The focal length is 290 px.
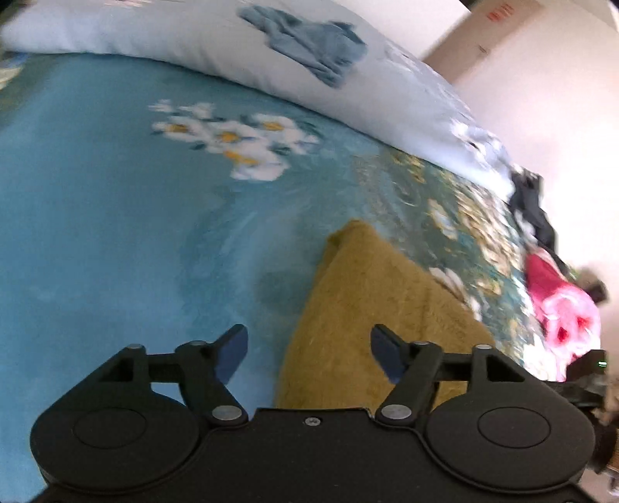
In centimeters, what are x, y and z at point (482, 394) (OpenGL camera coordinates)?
(4.4, -3.6, -6.0)

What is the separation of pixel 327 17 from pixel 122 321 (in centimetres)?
107.3

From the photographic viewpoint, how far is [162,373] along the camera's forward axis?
0.265ft

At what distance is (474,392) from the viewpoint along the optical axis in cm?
6.2

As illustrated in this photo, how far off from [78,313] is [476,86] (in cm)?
320.5

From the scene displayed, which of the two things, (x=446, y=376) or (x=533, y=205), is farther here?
(x=533, y=205)

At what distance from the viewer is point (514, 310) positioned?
0.524m

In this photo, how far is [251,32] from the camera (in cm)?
37.8

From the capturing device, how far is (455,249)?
474mm

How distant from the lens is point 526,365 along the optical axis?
18.46 inches

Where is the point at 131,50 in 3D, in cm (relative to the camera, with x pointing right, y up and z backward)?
(-26.1, 29.5, -26.3)

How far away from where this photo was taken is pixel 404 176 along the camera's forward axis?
0.492 metres

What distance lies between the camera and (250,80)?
36.4 centimetres

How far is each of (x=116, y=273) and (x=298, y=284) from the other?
161 millimetres

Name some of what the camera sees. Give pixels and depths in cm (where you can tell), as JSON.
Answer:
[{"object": "teal flowered bedspread", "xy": [97, 232], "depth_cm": 18.0}, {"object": "mustard knit sweater", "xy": [379, 310]}, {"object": "pink garment", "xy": [561, 310]}, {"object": "white quilt", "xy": [232, 50], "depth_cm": 32.8}]

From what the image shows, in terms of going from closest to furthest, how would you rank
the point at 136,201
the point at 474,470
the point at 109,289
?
1. the point at 474,470
2. the point at 109,289
3. the point at 136,201

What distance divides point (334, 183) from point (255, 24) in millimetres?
385

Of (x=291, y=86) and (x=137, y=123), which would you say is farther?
(x=291, y=86)
